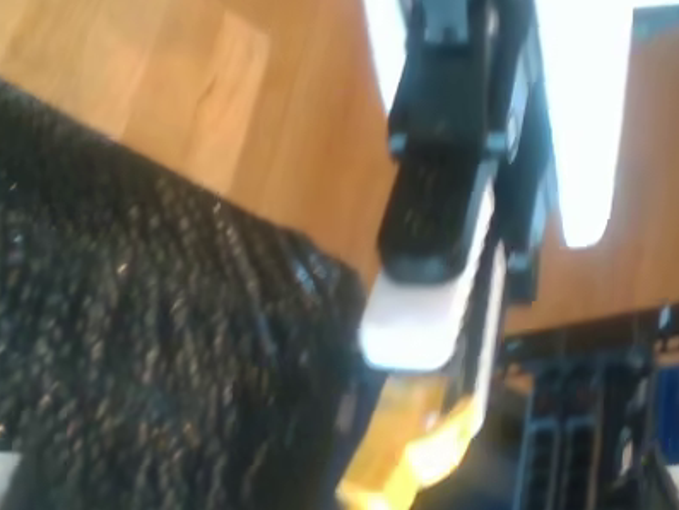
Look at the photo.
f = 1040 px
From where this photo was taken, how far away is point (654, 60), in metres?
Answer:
Approximately 2.495 m.
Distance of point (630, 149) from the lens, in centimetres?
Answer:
Looks like 236.7 cm.
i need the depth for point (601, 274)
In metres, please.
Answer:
Point (601, 274) sits about 2.215 m away.
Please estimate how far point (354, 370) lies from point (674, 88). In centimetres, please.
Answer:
Looks like 208.3 cm.
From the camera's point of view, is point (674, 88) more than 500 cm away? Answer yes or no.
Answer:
No
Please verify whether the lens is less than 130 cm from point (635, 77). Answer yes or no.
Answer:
No
